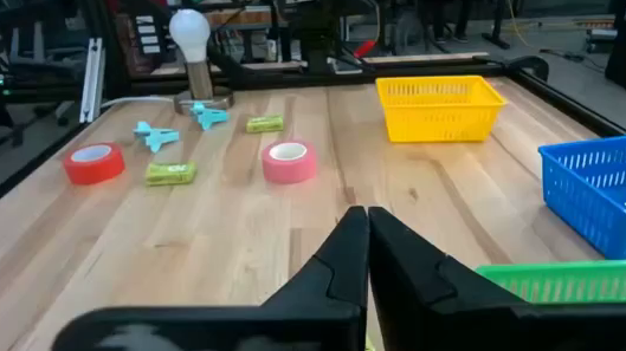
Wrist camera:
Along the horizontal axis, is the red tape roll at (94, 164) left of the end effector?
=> Yes.
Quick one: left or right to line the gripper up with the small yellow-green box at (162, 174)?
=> left
